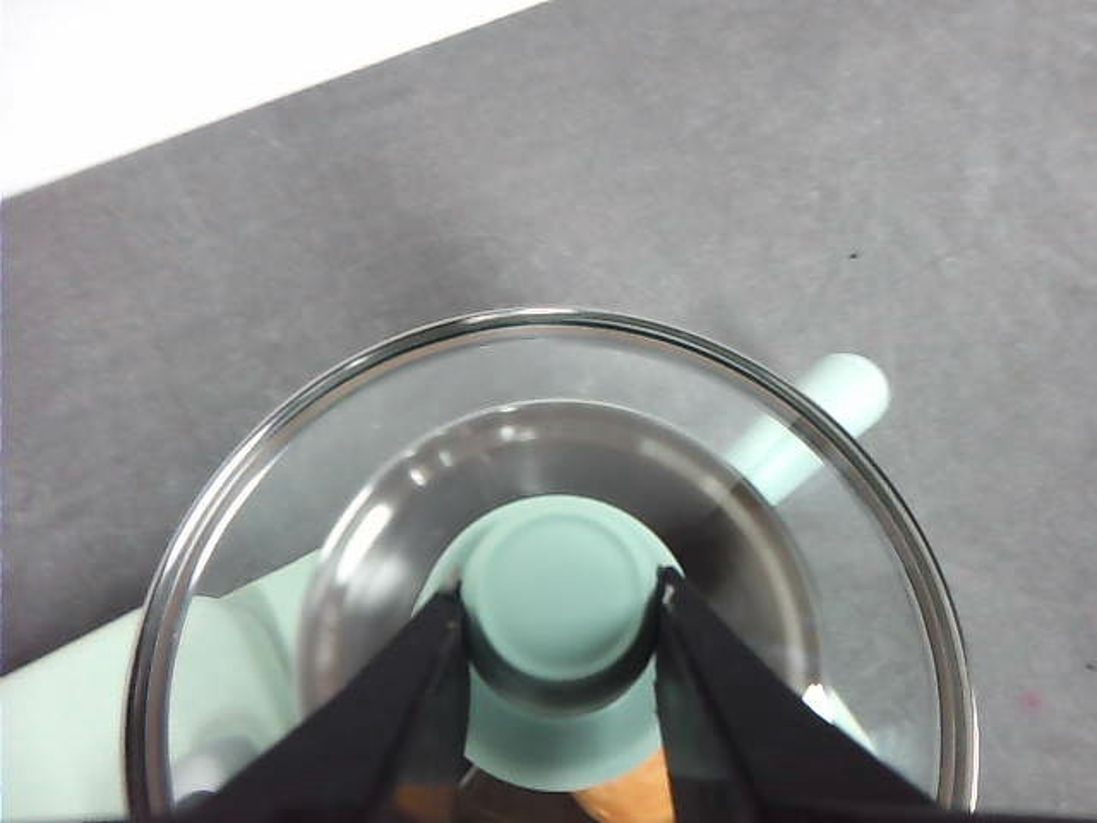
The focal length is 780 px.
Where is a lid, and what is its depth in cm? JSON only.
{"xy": [497, 453], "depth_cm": 18.8}
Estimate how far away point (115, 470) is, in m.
0.396
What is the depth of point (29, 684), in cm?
27.0
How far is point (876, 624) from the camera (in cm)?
37.2
